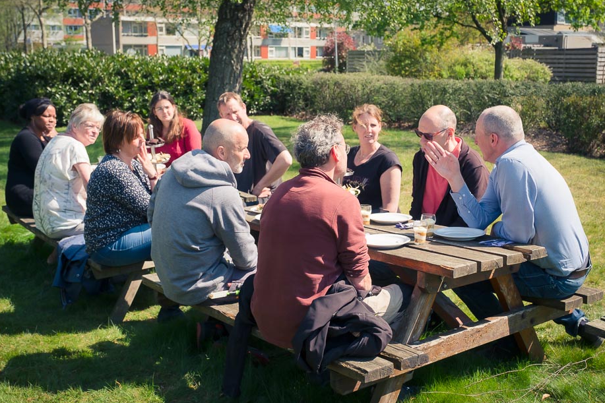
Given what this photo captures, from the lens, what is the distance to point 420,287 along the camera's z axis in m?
3.42

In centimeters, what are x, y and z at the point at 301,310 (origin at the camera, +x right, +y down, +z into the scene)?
(-1, 52, 299)

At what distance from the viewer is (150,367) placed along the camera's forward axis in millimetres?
4031

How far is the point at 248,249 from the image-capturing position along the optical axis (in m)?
3.84

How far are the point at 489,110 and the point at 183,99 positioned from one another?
14193 mm

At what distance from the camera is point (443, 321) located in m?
4.44

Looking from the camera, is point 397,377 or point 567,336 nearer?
point 397,377

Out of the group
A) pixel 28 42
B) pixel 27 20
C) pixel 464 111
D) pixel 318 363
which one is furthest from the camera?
pixel 28 42

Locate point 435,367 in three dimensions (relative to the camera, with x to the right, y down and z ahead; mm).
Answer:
(795, 988, 3738)

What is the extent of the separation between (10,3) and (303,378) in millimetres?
46213

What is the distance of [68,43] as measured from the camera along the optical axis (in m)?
64.8

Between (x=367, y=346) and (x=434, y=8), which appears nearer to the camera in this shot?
(x=367, y=346)

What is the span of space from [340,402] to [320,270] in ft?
2.88

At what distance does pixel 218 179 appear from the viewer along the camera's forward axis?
3.66 meters

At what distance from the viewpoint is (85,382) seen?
3.86 m

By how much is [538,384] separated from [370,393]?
0.97 metres

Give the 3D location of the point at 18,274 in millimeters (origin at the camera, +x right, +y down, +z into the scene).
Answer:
(-2688, 692, 5906)

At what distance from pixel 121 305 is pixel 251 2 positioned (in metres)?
7.00

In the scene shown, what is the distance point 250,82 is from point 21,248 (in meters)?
12.2

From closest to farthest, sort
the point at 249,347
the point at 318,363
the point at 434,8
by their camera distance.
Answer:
the point at 318,363 → the point at 249,347 → the point at 434,8

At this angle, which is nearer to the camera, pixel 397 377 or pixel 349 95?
pixel 397 377

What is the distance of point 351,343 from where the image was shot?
2.98m

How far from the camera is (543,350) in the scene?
12.8 ft
